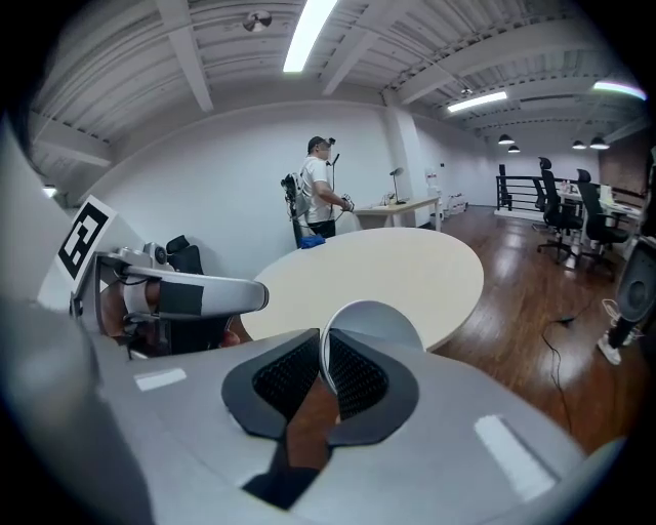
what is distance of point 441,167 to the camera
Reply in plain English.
3.0 m from the camera.
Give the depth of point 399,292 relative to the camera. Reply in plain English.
That's 0.4 m.
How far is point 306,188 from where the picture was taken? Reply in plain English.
Estimated at 1.2 m.
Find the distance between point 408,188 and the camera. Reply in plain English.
It's roughly 2.5 m from the lens.
